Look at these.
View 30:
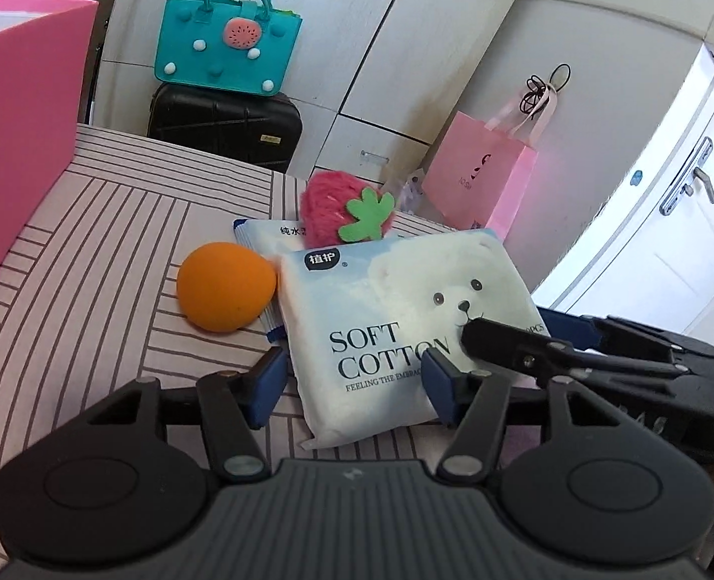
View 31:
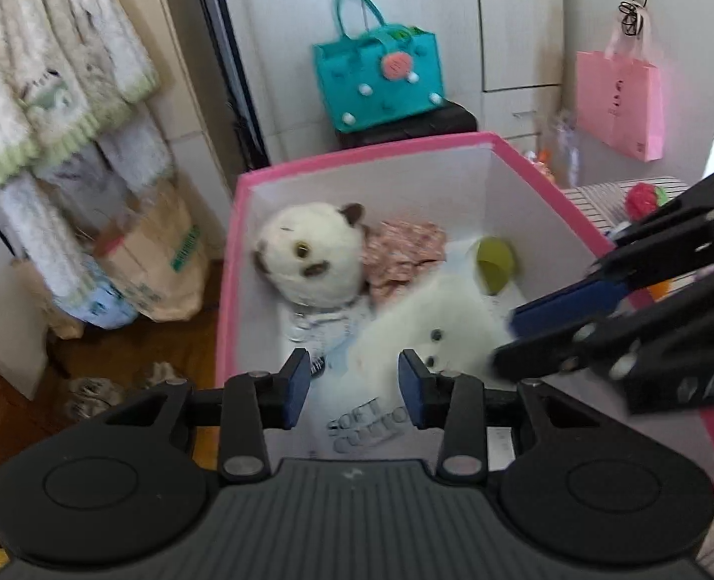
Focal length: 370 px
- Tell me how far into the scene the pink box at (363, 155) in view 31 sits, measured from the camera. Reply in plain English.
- Roughly 264 millimeters.
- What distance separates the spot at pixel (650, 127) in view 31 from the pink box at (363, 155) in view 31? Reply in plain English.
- Somewhere around 889 millimeters.
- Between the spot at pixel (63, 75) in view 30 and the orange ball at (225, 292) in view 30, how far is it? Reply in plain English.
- 155 millimeters or so.
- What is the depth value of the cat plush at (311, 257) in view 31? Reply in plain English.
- Looks like 238 millimeters.
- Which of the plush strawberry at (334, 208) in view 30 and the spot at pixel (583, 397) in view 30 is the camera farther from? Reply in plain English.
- the plush strawberry at (334, 208) in view 30
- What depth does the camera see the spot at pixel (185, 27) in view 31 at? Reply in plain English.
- Estimated at 806 millimeters.
